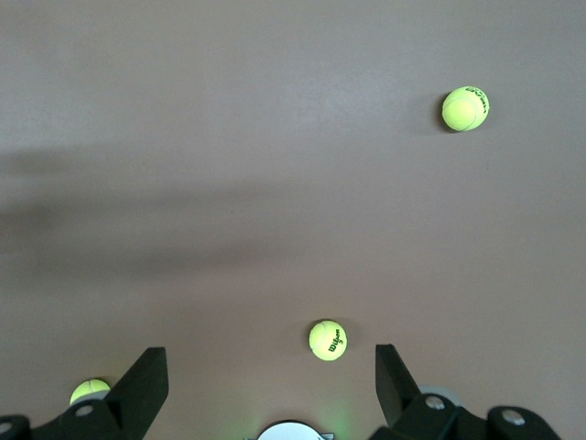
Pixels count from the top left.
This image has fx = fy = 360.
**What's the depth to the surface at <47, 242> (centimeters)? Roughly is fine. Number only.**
62

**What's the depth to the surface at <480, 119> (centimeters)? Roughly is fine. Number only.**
53

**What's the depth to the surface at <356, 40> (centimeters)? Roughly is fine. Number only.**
55

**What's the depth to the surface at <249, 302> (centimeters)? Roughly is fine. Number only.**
65

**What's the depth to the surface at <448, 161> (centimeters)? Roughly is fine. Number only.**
59

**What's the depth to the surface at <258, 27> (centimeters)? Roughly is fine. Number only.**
54

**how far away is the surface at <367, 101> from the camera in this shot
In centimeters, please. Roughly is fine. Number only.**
57

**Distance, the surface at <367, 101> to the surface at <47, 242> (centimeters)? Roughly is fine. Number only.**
60

